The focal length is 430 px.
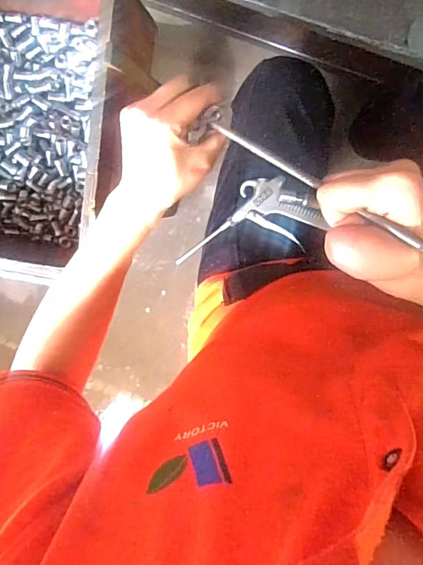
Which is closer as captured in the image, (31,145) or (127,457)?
(127,457)

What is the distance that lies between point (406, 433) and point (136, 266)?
0.92 m

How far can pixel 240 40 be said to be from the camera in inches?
34.07

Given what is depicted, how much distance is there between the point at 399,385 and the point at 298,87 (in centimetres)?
41.0

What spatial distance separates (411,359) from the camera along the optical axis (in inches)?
11.16

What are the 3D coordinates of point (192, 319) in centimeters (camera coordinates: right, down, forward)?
(-2.5, 4.5, 57.7)

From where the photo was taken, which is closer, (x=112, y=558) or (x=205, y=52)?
(x=112, y=558)

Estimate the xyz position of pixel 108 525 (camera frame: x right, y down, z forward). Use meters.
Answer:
(-0.048, 0.111, 0.217)

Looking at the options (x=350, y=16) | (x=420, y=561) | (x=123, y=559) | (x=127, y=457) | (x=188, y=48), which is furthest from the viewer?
(x=188, y=48)

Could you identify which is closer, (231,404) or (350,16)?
(231,404)

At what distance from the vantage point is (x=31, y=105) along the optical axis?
57.5cm

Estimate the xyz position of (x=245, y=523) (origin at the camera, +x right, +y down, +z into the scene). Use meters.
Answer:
(0.014, 0.101, 0.200)

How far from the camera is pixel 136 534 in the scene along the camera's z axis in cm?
21.1

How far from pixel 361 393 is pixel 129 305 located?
90.9cm

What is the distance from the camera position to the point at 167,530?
8.21 inches

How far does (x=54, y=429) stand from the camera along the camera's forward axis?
30.5 centimetres

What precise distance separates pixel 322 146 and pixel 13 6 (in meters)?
0.44

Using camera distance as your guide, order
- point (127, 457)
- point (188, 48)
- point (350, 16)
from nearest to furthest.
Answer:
point (127, 457)
point (350, 16)
point (188, 48)

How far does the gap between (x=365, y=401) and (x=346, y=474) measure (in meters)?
0.05

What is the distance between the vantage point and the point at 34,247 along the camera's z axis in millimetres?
644

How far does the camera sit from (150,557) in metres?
0.20

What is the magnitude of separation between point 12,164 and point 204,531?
0.54m

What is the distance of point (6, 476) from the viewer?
271mm
